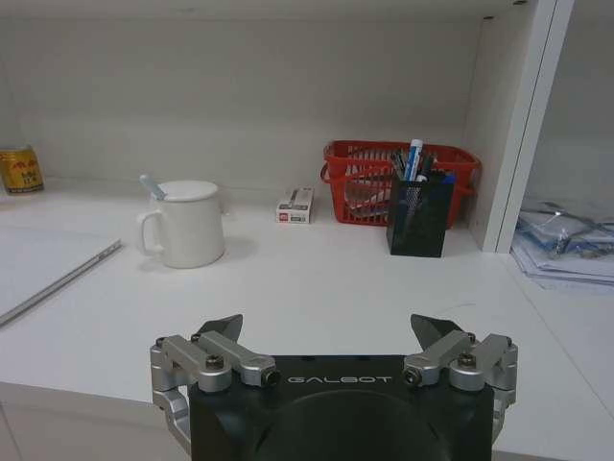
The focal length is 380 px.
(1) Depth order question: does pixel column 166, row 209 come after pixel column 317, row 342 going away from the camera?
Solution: Yes
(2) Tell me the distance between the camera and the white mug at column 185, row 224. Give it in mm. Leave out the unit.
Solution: 470
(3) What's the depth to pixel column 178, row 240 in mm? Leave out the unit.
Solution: 476
